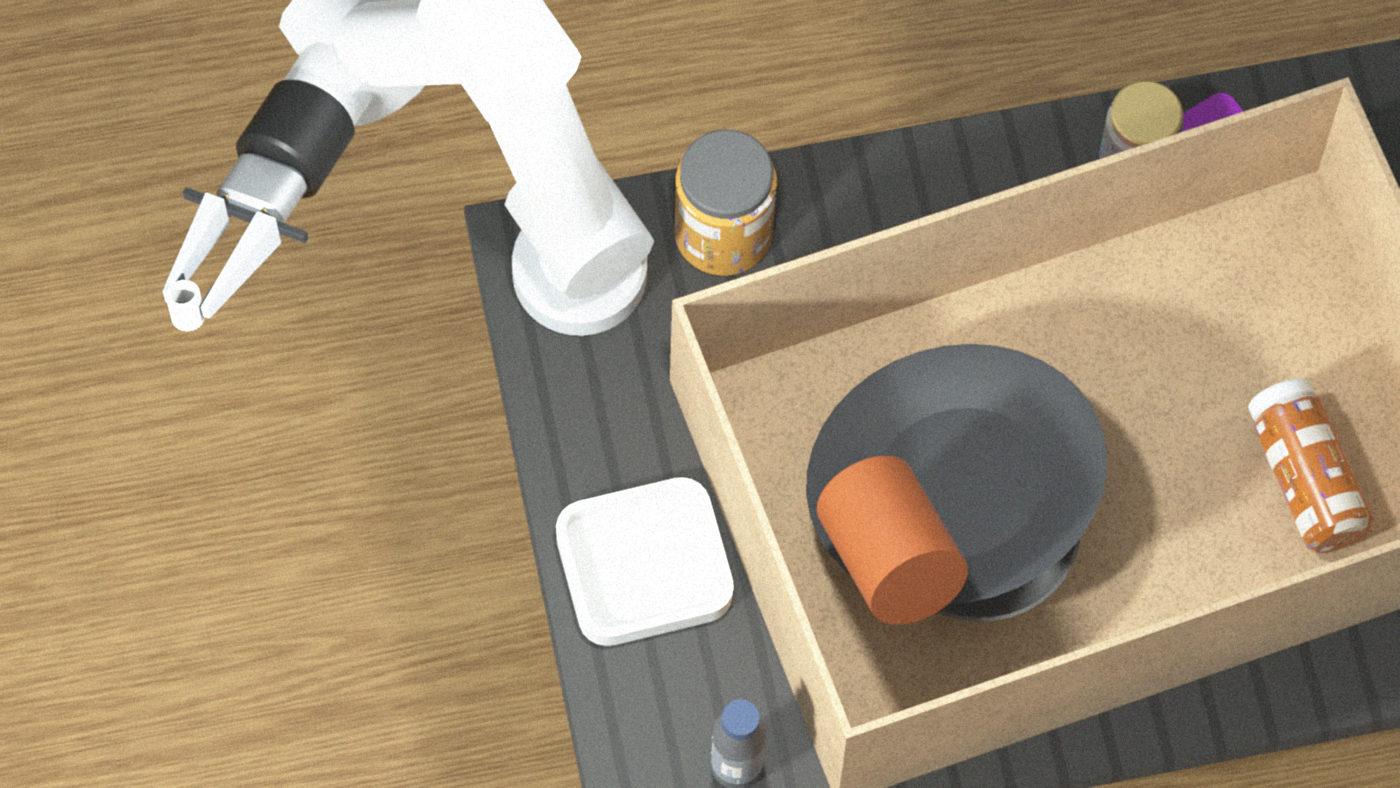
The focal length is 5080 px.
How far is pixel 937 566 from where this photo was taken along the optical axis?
4035 mm

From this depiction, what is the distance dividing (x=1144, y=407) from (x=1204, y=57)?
88.6 cm

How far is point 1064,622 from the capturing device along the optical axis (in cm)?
422.6

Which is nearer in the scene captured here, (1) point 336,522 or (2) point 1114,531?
(2) point 1114,531

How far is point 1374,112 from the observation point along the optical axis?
4414mm

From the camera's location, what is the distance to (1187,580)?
13.918ft

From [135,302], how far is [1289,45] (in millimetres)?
1183

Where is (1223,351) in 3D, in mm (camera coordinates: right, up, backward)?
(445, 36, -4322)

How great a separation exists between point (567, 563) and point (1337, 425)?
66.4cm

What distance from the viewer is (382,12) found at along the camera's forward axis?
12.973 feet

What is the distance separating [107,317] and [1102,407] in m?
1.15

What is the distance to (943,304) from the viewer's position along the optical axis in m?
4.33

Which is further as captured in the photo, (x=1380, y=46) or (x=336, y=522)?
(x=336, y=522)

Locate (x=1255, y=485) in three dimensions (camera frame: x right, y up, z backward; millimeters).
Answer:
(467, -77, -4276)

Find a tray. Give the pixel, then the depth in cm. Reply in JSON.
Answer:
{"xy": [644, 561], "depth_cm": 424.0}

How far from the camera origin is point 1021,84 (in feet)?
16.70

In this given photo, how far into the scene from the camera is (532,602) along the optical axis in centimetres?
487.0

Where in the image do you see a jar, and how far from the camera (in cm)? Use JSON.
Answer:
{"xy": [725, 202], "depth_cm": 423.0}
